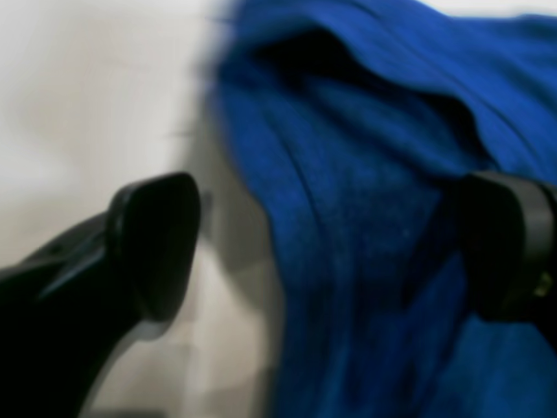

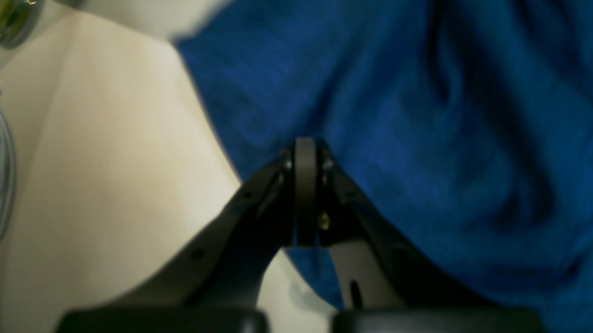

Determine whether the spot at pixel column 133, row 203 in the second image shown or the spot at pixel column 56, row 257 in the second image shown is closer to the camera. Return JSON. {"answer": "spot at pixel column 133, row 203 in the second image shown"}
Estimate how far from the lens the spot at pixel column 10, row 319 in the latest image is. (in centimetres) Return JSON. {"answer_cm": 27.3}
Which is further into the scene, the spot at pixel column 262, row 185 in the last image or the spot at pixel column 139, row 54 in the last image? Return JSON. {"answer": "spot at pixel column 139, row 54 in the last image"}
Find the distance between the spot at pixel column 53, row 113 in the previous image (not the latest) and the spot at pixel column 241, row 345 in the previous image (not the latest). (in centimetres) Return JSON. {"answer_cm": 9.2}
